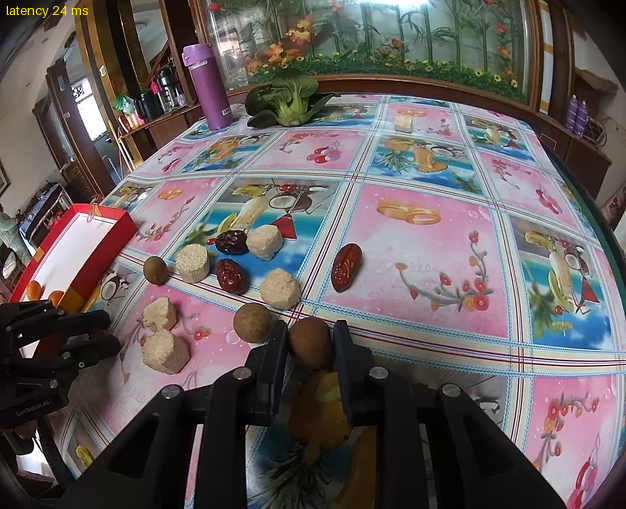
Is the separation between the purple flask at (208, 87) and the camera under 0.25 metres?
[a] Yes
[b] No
[b]
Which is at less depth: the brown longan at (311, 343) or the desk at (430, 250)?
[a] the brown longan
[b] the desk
[a]
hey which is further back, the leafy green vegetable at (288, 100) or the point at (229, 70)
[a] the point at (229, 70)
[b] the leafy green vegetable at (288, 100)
[a]
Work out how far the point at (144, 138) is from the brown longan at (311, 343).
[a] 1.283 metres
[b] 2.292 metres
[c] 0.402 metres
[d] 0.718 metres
[b]
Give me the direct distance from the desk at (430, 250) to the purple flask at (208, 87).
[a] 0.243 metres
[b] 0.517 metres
[b]
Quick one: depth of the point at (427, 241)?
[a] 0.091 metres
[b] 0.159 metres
[b]
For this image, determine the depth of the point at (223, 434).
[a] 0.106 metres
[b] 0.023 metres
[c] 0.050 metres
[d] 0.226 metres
[c]
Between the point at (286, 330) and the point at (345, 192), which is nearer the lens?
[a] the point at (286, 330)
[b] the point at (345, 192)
[a]
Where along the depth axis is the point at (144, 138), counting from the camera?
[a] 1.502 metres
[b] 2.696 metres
[a]
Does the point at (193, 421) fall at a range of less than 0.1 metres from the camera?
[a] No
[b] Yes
[b]
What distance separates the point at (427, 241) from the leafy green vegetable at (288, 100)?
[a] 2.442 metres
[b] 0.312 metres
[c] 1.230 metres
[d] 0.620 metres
[b]
